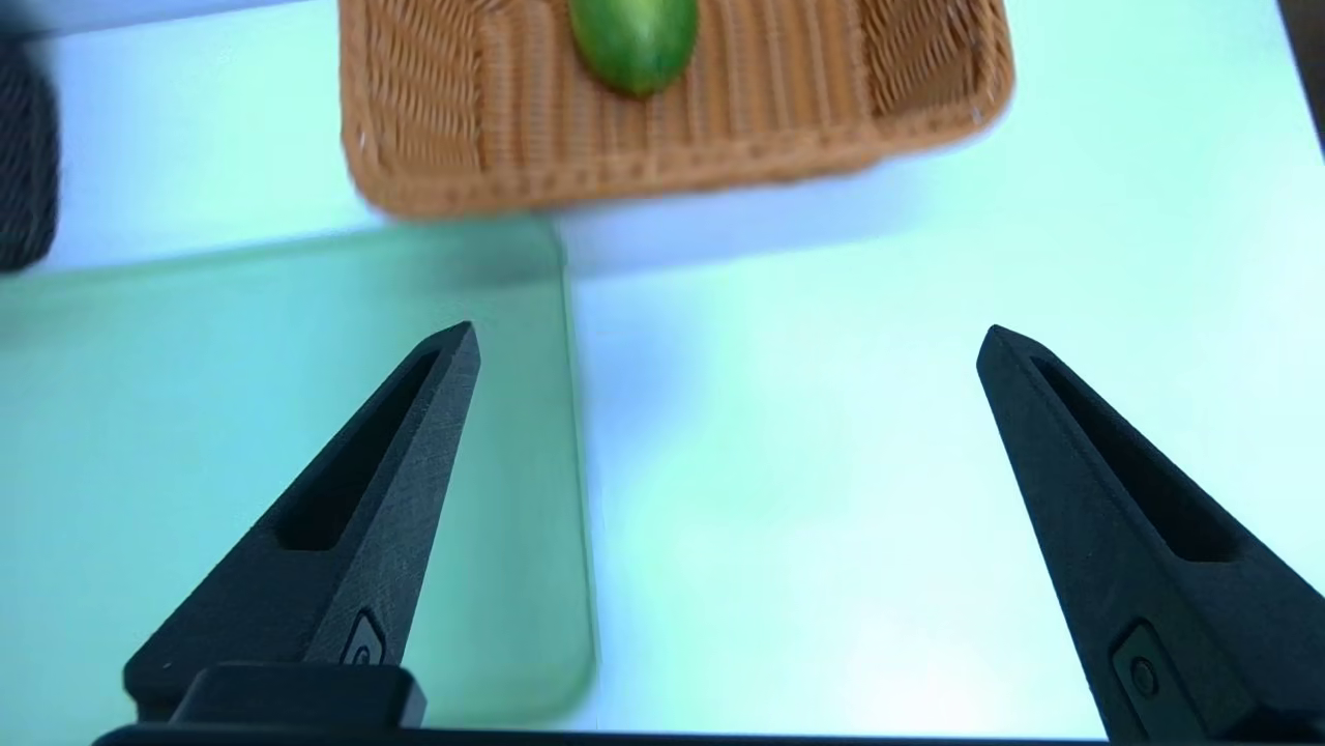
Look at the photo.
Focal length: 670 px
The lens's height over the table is 35.5 centimeters.
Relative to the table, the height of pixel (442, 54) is 3.9 centimeters.
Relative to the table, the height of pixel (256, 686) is 29.7 centimeters.
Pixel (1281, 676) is 28.3 centimeters above the table.
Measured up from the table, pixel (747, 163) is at 8.2 centimeters.
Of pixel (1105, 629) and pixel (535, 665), pixel (1105, 629) is higher.
